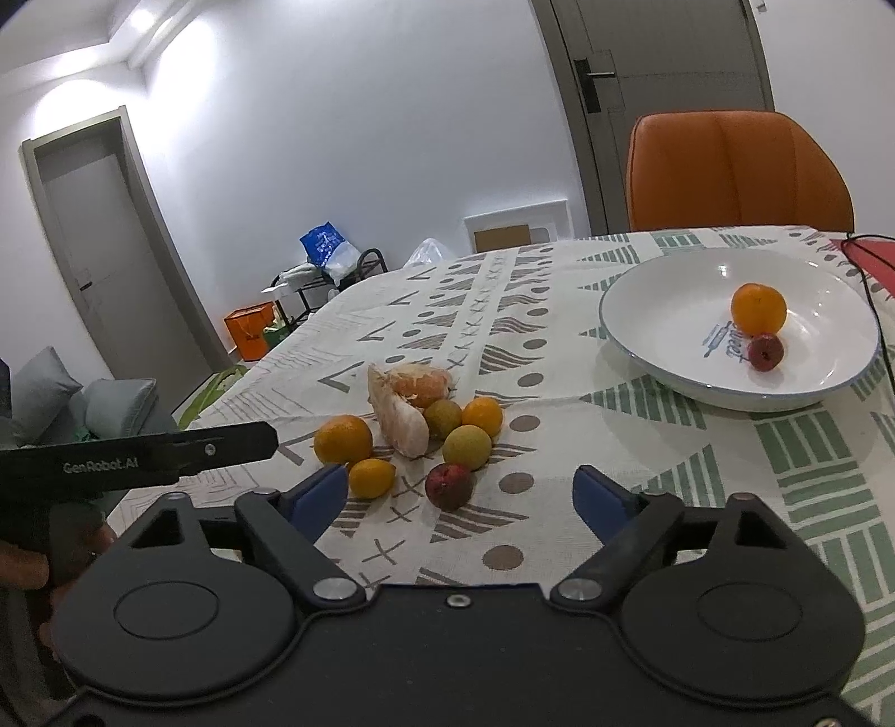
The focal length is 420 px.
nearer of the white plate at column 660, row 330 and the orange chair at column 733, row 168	white plate
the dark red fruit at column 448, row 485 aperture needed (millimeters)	25
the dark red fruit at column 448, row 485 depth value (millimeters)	209
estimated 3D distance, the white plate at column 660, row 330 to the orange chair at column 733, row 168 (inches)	23
